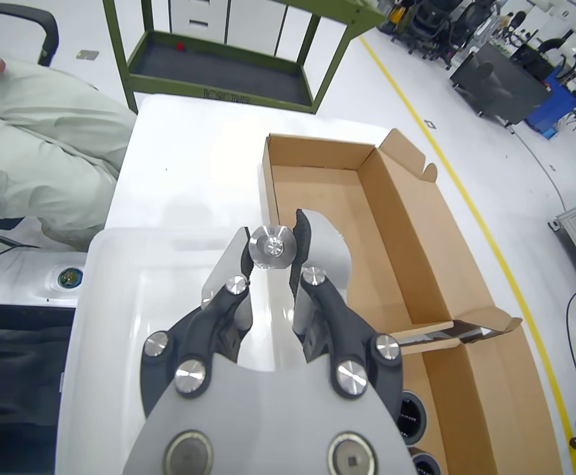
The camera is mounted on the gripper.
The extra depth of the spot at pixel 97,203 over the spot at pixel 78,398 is 27.2 centimeters.
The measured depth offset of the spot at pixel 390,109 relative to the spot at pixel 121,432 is 174.4 centimeters.
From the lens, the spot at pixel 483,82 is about 252.8 centimeters away.
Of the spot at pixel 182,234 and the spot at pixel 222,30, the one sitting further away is the spot at pixel 222,30.
